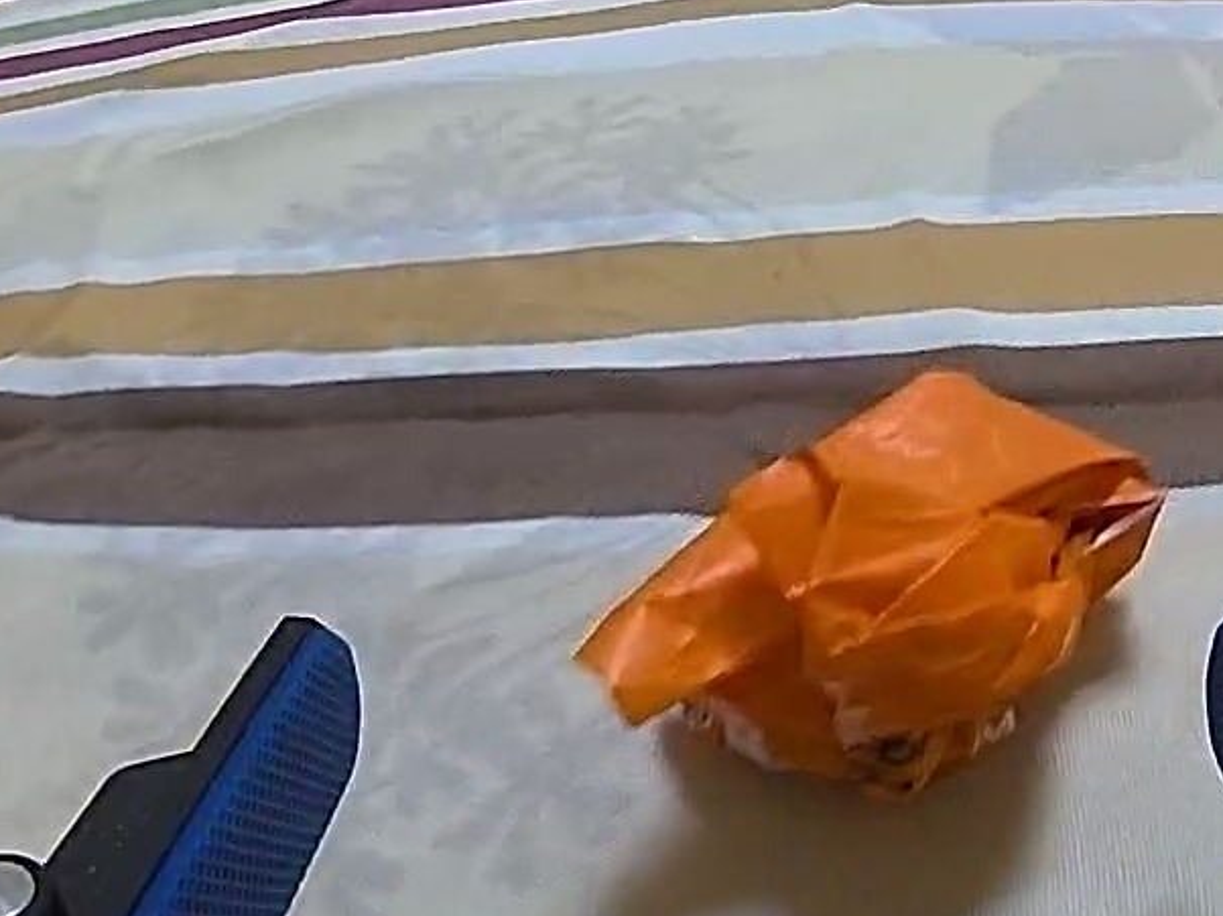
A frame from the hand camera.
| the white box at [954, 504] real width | Not visible |
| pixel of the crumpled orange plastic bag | [878, 583] |
